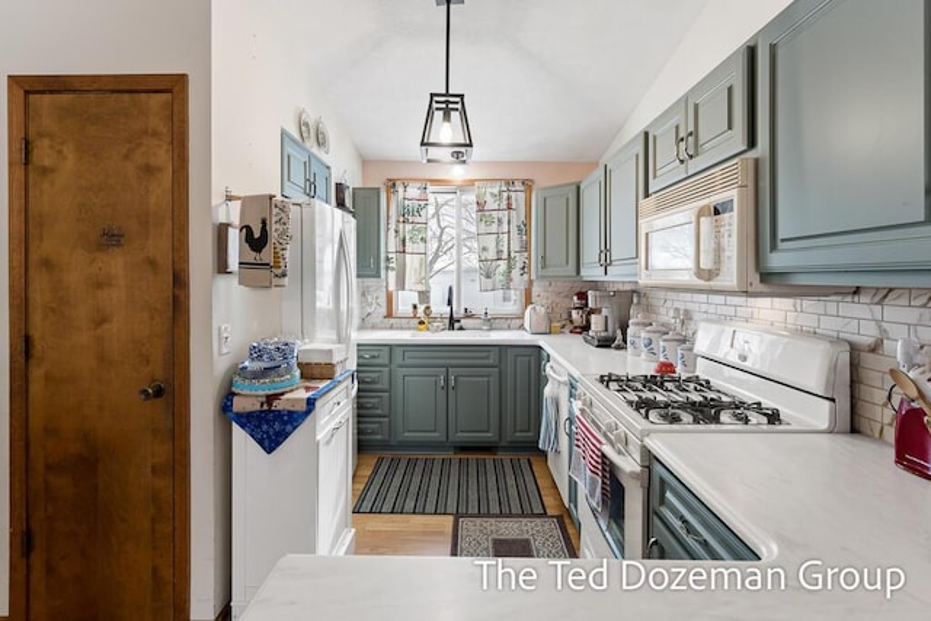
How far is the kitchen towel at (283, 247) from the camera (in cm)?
207.8
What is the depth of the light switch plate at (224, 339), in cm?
203.7
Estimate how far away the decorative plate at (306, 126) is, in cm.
301.0
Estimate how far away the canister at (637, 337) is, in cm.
314.6
